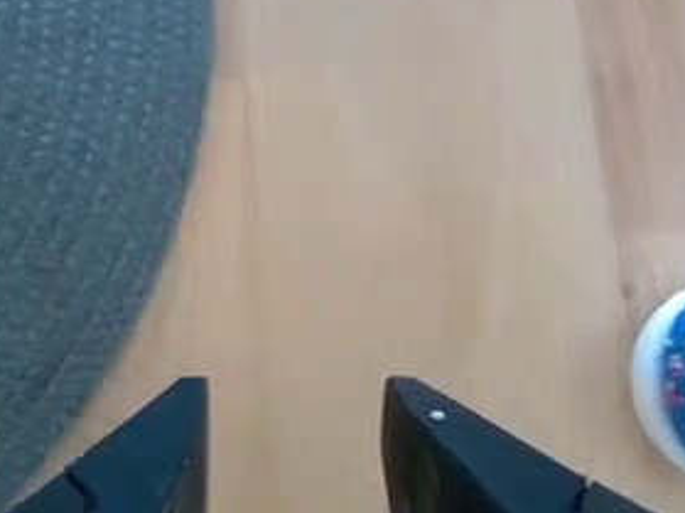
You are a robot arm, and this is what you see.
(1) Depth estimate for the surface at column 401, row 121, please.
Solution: The camera is 21.3 cm from the surface at column 401, row 121.
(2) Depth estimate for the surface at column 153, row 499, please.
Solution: The camera is 6.9 cm from the surface at column 153, row 499.
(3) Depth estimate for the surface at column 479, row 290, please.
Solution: The camera is 21.0 cm from the surface at column 479, row 290.
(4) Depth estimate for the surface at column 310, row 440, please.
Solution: The camera is 18.9 cm from the surface at column 310, row 440.
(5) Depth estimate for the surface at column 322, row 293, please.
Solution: The camera is 19.7 cm from the surface at column 322, row 293.
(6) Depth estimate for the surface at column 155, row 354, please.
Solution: The camera is 18.0 cm from the surface at column 155, row 354.
